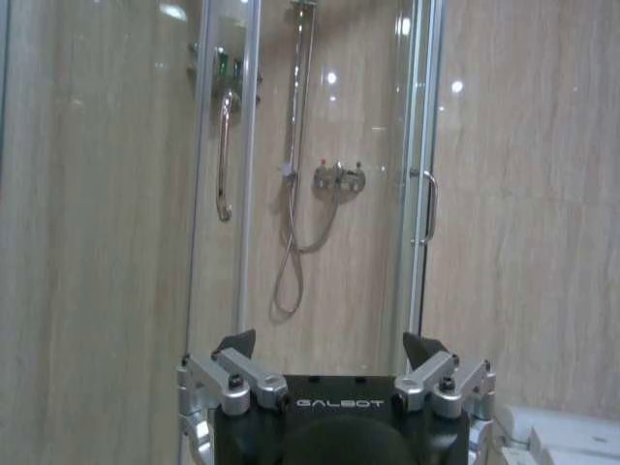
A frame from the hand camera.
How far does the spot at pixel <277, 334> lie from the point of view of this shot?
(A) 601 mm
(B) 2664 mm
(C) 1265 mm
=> C
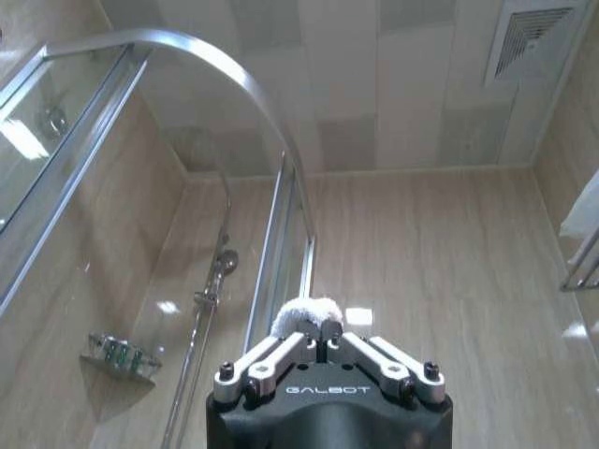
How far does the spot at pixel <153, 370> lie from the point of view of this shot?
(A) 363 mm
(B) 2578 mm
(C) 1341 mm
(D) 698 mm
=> C
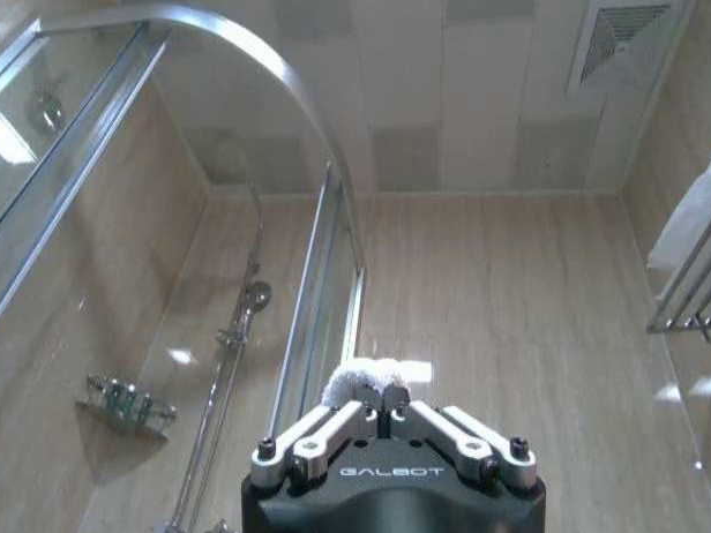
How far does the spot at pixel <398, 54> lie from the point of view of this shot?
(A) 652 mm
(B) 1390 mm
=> B
